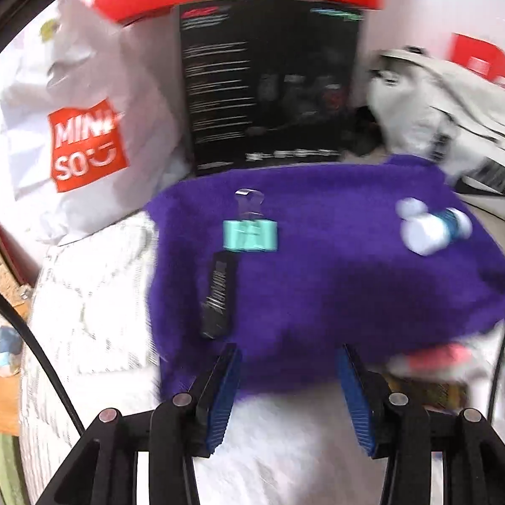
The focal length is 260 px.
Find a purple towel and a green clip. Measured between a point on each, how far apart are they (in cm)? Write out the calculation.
Purple towel: pixel (341, 277), depth ≈ 22.0 cm
Green clip: pixel (243, 236), depth ≈ 22.6 cm
Difference in the image plane ≈ 9.4 cm
Depth difference = 22.6 - 22.0 = 0.6 cm
Distance = √(difference in the image plane² + depth difference²) = √(9.4² + 0.6²) = 9.4 cm
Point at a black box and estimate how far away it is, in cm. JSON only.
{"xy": [267, 64], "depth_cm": 20.6}
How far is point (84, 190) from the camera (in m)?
0.185
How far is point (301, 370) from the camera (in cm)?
17.3
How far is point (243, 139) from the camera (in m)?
0.280
